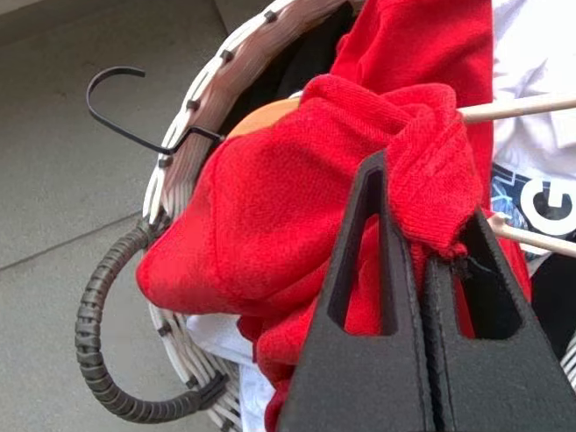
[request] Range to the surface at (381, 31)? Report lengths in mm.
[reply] 327
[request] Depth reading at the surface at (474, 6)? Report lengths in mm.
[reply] 345
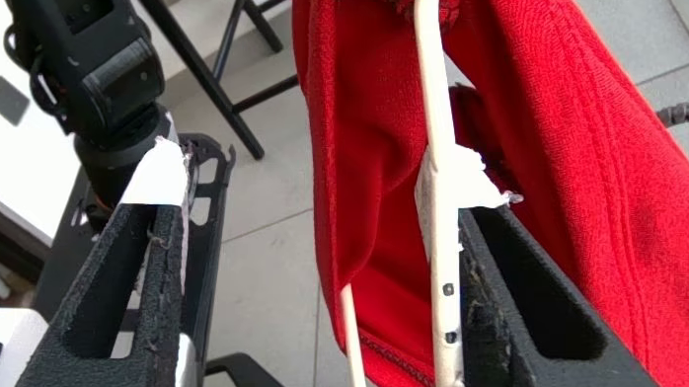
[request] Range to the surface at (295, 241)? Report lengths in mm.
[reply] 1159
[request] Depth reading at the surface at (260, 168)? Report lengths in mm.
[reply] 1351
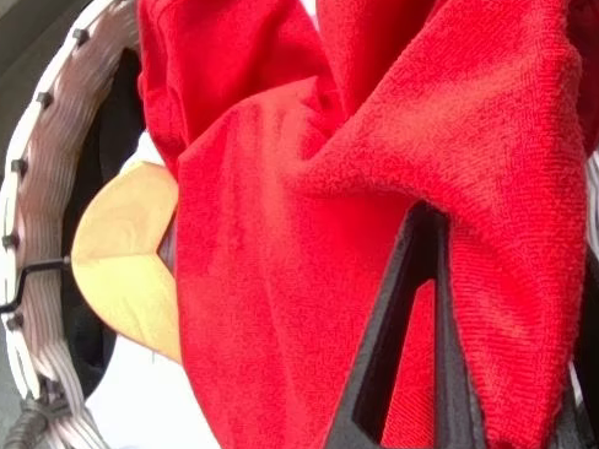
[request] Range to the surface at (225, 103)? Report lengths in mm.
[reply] 420
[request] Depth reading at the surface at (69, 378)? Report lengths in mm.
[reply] 459
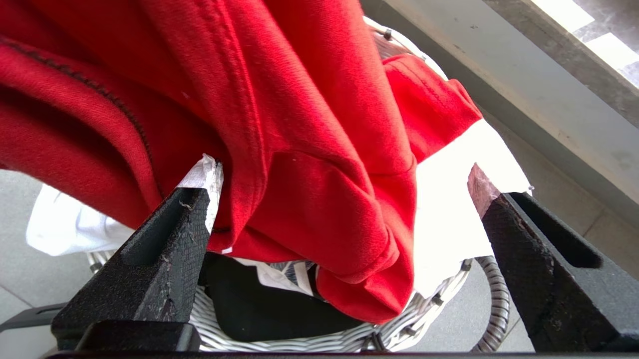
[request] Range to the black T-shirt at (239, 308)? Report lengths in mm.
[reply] 307
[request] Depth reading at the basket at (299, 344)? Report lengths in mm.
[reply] 308
